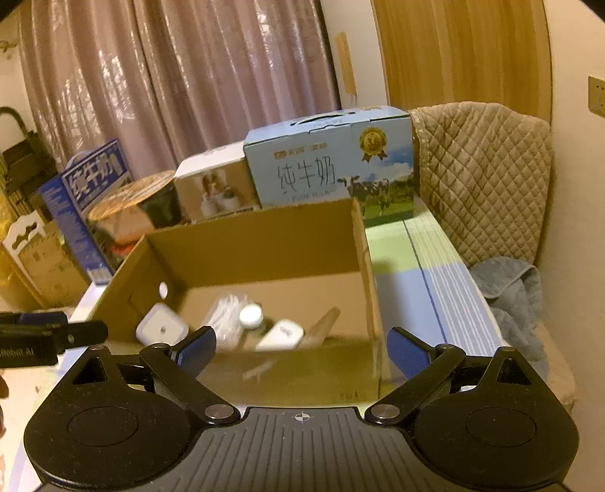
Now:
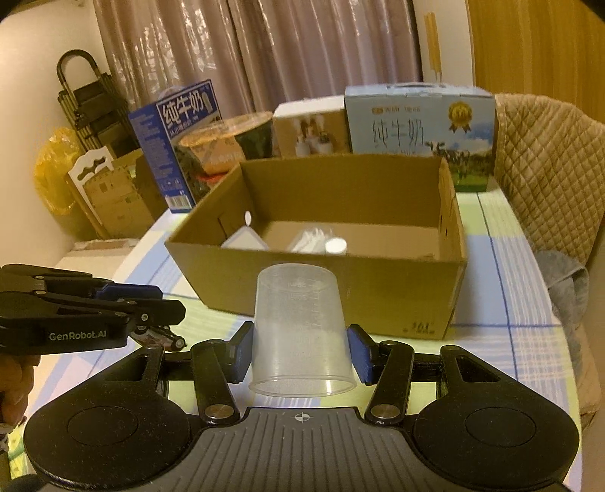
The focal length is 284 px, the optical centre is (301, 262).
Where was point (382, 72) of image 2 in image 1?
[299, 105]
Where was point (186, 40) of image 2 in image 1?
[105, 91]
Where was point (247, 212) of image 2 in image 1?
[161, 284]
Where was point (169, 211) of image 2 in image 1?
[93, 284]
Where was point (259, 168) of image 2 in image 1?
[165, 237]
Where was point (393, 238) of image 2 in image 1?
[314, 292]
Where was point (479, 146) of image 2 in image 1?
[398, 171]
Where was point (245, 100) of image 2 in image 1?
[166, 151]
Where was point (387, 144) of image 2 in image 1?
[296, 188]
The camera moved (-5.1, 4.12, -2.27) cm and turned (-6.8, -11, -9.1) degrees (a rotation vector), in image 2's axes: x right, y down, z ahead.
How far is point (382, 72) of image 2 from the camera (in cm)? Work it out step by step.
Same point in image 1: (299, 105)
Lens distortion: too large to triangulate
Depth by eye ≈ 110.3 cm
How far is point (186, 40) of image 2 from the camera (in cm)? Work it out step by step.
Same point in image 1: (105, 91)
Lens distortion: too large to triangulate
Depth by eye ≈ 112.7 cm
